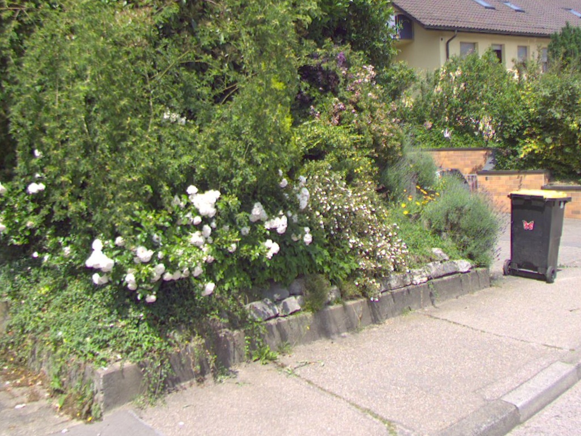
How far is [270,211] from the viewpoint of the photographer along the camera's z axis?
4.55 metres

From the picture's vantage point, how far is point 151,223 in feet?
11.5

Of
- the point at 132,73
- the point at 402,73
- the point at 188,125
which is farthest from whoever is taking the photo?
the point at 402,73

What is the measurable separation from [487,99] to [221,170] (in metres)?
18.3

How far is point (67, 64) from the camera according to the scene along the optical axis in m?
3.50

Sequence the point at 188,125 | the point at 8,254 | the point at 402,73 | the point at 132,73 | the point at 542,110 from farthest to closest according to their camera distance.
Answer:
the point at 402,73 > the point at 542,110 > the point at 8,254 > the point at 132,73 > the point at 188,125

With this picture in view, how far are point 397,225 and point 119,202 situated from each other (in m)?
3.35

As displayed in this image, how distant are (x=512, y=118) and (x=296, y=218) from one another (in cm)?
1512

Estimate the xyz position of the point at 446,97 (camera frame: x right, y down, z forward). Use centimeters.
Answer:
(587, -442, 2166)

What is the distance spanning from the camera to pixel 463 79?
2039 cm

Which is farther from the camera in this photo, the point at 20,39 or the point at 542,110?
the point at 542,110

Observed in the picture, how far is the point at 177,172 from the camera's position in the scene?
3.88 meters

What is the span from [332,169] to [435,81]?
1809cm

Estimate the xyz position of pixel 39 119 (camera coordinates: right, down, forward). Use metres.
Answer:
(-1.63, -0.61, 3.47)

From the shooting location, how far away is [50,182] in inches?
152

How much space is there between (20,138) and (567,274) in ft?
22.4

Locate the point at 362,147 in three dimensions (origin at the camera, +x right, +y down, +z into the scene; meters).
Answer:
(0.88, -0.85, 7.08)

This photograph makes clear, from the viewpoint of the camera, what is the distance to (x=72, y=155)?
3200 millimetres

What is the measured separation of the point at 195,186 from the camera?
4.10 meters

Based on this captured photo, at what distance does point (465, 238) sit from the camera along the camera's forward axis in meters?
6.74

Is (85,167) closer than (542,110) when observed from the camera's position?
Yes

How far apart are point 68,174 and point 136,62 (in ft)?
3.22

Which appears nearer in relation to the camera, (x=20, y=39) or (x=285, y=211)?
(x=20, y=39)
